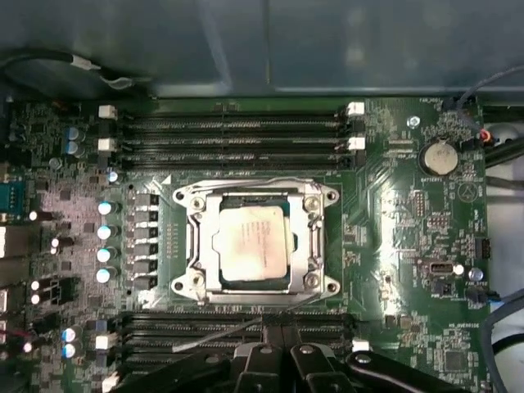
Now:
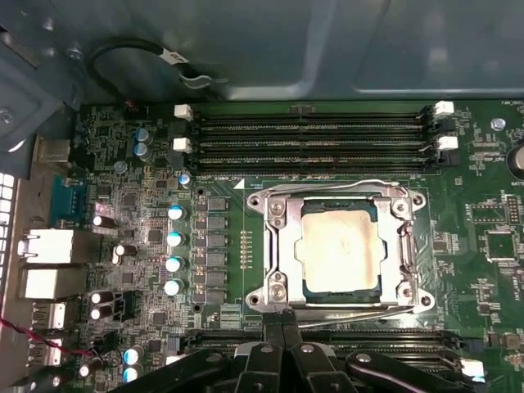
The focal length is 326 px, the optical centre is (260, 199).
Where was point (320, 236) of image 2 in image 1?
[236, 230]
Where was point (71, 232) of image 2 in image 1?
[4, 229]
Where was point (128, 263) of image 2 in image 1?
[66, 252]
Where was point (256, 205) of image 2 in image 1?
[181, 200]
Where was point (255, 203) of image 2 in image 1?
[181, 198]
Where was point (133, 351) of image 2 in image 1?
[70, 330]
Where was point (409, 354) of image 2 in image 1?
[313, 334]
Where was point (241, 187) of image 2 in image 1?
[168, 182]
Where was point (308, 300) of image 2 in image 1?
[223, 287]
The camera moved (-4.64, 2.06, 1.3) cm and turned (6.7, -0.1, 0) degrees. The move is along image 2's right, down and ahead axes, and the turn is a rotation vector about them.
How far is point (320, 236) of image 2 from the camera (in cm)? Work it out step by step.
Match in image 1: (236, 230)
Lens distortion: small
Corrected for the turn = (236, 230) rotated by (-6.7, 0.1, 0) degrees = (236, 269)
Disparity in x = 236 − 320 = -84 px
Pixels from centre = 236 − 260 = -24 px
Depth = (focal length × move right − pixels from centre × move ahead) / disparity = (326 × (-4.64) − (-24) × 1.3) / (-84) = (-1512.64 − (-31.2)) / (-84) = -1481.44 / (-84) = 17.6 cm
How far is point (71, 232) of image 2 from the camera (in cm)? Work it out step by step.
Match in image 1: (4, 229)
Lens distortion: small
Corrected for the turn = (4, 229) rotated by (-6.7, 0.1, 0) degrees = (0, 268)
Disparity in x = 0 − 71 = -71 px
Pixels from centre = 0 − 260 = -260 px
Depth = (focal length × move right − pixels from centre × move ahead) / disparity = (326 × (-4.64) − (-260) × 1.3) / (-71) = (-1512.64 − (-338)) / (-71) = -1174.64 / (-71) = 16.5 cm
